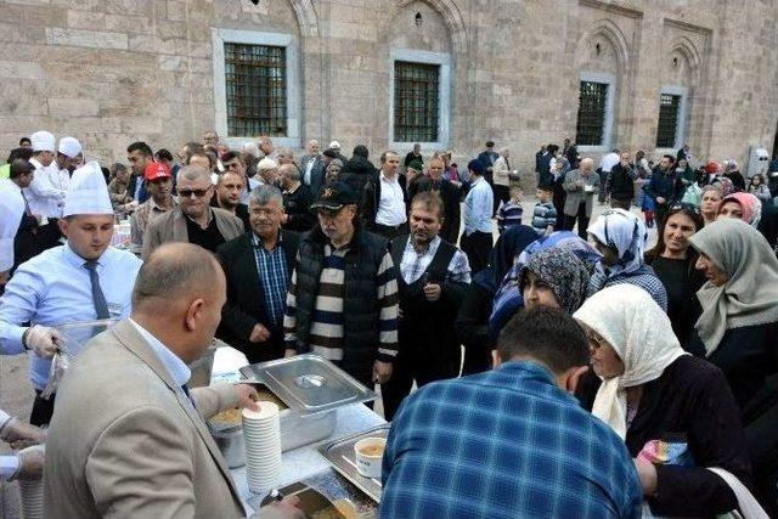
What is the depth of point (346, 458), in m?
2.037
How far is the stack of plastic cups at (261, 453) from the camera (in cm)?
187.3
